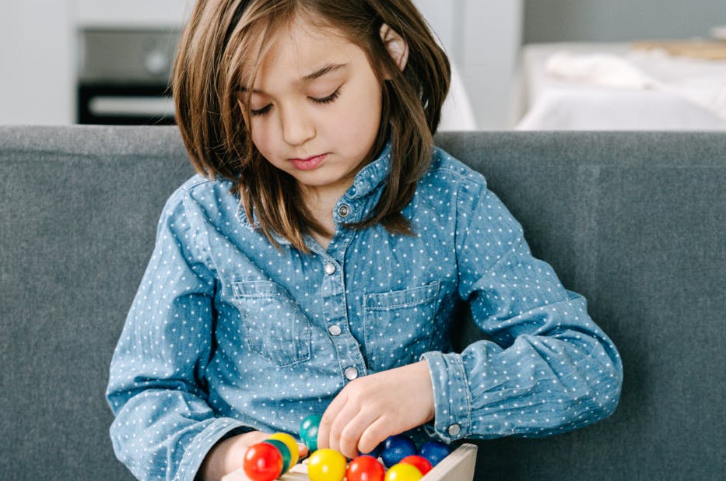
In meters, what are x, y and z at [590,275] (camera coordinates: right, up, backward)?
(0.25, -0.04, -1.26)

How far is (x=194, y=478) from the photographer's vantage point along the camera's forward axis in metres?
1.05

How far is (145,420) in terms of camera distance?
3.56 feet

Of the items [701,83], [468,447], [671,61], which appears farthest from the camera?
[671,61]

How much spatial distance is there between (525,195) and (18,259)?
0.56 meters

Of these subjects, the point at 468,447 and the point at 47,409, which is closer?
the point at 468,447

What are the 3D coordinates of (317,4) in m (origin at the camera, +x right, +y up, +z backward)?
(-0.04, 0.22, -1.06)

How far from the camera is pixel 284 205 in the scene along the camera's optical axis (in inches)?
45.1

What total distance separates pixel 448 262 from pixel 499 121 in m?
2.48

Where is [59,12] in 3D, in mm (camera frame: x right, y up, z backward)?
(-962, 725, -3590)

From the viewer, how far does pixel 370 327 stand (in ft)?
3.74

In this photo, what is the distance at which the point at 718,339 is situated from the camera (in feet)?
4.13

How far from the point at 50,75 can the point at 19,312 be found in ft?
8.32

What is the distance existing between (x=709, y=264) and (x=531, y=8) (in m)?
3.10

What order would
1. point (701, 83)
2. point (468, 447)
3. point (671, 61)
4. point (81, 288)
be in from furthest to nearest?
point (671, 61), point (701, 83), point (81, 288), point (468, 447)

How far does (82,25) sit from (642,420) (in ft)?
9.09

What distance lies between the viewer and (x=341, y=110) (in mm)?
1076

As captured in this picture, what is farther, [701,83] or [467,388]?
[701,83]

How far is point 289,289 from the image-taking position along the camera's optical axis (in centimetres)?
115

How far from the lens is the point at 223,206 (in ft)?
3.84

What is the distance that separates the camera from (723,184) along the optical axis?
126 cm

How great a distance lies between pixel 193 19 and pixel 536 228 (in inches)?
17.2
